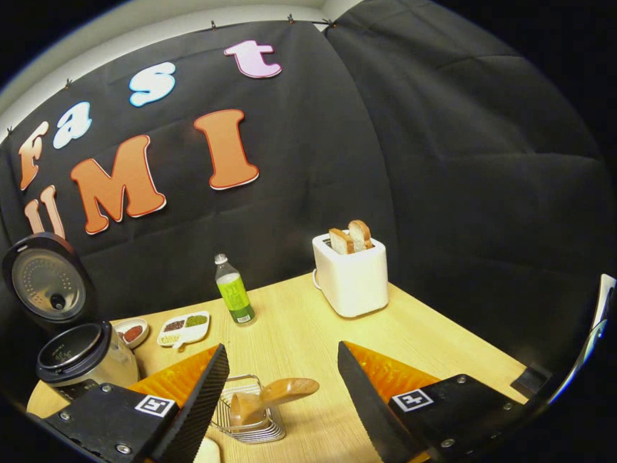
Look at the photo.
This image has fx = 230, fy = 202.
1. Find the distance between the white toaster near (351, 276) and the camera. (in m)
Somewhere near 0.430m.
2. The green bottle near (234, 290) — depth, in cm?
Maybe 50.6cm.
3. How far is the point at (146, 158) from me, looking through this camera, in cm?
I'd estimate 59.5cm.
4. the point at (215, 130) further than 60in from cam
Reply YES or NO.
NO
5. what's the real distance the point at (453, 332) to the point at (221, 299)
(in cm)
That's roughly 69.0cm.
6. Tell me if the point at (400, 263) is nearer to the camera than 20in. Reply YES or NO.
NO
